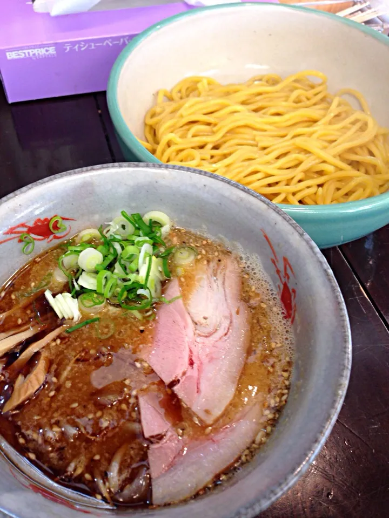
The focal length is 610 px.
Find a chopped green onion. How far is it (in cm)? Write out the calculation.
Pixel: (82, 324)
Opposite edges: (65, 332), (99, 317)
Span in the image = √((99 − 65)² + (332 − 317)²) = 37 px
Actual span ≈ 1.8 cm
Depth = focal length × actual span ÷ span in the image = 610 × 1.8 ÷ 37 = 29.7 cm
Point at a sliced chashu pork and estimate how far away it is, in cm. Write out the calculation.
Pixel: (203, 339)
Opposite edges: (193, 410), (216, 261)
Span in the image = √((216 − 193)² + (410 − 261)²) = 151 px
Actual span ≈ 7.2 cm
Depth = focal length × actual span ÷ span in the image = 610 × 7.2 ÷ 151 = 29.1 cm
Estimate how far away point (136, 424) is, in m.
0.266
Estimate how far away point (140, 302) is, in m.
0.303
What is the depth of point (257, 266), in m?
0.305
